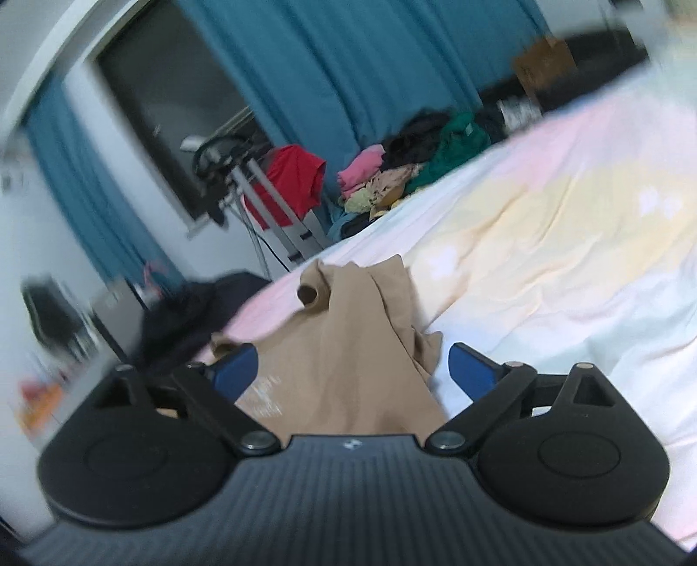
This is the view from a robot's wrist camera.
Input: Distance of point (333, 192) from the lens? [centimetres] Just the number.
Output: 142.1
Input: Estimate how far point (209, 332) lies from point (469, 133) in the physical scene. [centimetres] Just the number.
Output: 100.3
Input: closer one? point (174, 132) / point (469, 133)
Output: point (469, 133)
